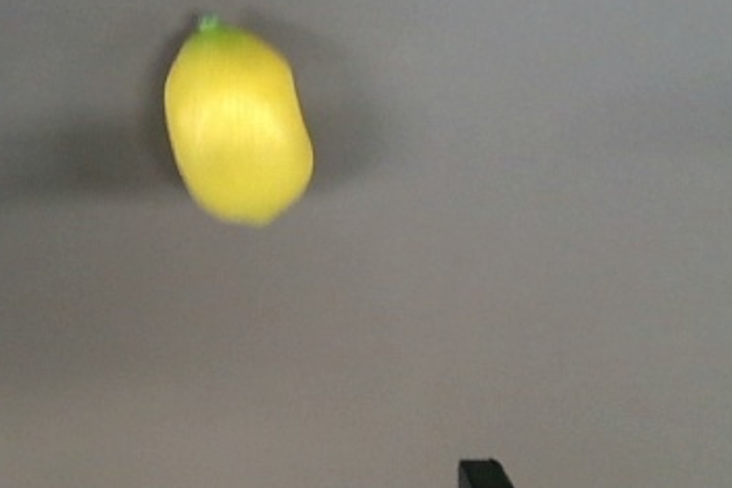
<question>I need the width of the lemon. Answer in a sentence.</question>
<answer>The physical width of the lemon comes out to 5.7 cm.</answer>
<question>If you measured the lemon with a tape, what would you get along its longest side? Answer in a sentence.</question>
<answer>Judging from the image, the lemon is about 9.7 cm long.</answer>
<question>Work out how far the lemon is from the camera's viewpoint. Answer in a sentence.</question>
<answer>Seen from the camera, the lemon lies at a depth of 33.6 cm.</answer>
